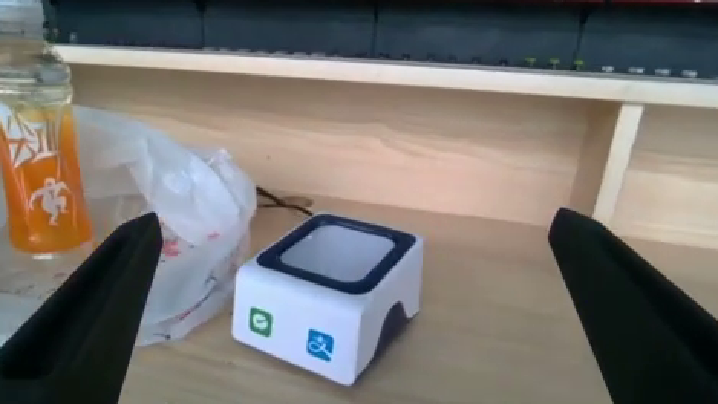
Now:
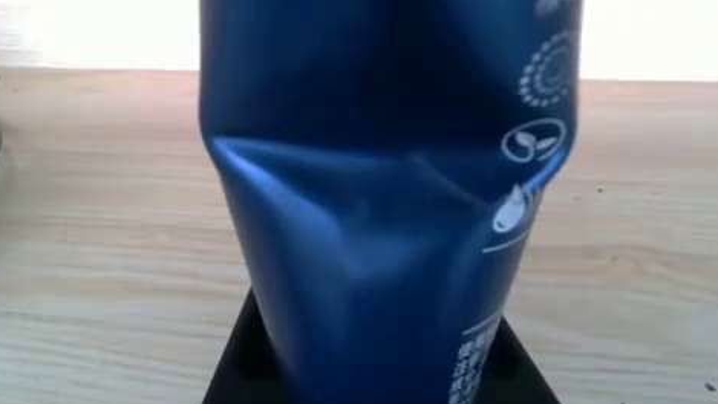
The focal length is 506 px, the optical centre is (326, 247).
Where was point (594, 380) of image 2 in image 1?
out of view
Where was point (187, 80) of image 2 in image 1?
[453, 220]
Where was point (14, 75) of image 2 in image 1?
[322, 200]
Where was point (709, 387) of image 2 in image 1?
out of view
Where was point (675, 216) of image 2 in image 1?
out of view
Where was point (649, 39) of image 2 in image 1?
out of view
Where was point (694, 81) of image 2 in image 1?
out of view
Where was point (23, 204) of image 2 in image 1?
hidden
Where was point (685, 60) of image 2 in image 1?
out of view
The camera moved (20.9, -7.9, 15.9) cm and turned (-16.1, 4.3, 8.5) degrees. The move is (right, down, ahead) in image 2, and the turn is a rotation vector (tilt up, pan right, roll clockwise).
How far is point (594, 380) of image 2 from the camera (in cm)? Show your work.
Same point in image 1: out of view, so can't triangulate
Depth: about 18.5 cm
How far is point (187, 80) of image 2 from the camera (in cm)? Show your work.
Same point in image 1: (453, 220)
Lens distortion: small
Without the rotation = (453, 220) rotated by (16.1, -4.3, -8.5) degrees = (403, 56)
Disparity in x = 403 - 187 = 216 px
Pixels from centre = 403 - 326 = 77 px
Depth = (focal length * move right - pixels from centre * move ahead) / disparity = (506 * 20.9 - 77 * 15.9) / 216 = (10575.4 - 1224.3) / 216 = 9351.1 / 216 = 43.3 cm
